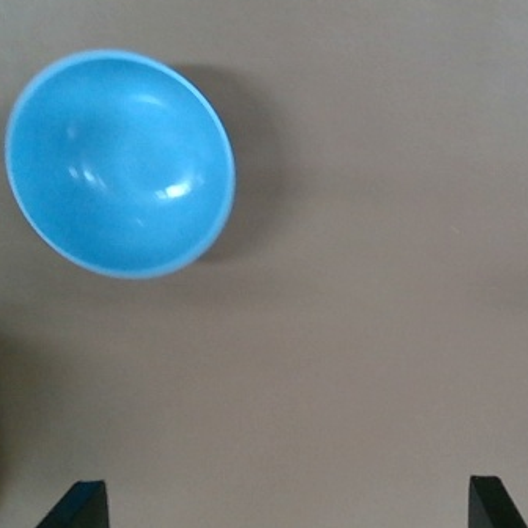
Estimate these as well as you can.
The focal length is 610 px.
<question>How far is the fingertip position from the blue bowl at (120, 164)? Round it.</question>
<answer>approx. 30 cm</answer>
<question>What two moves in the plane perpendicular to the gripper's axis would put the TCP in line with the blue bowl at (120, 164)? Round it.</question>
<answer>left: 13 cm, up: 10 cm</answer>
